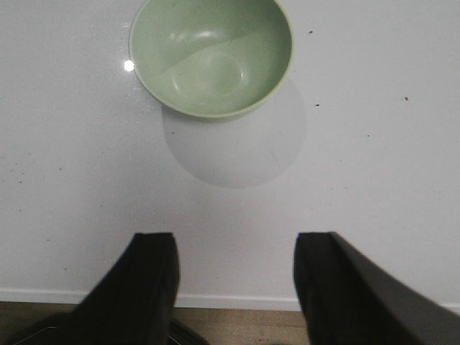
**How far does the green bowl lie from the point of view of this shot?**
35.4 centimetres

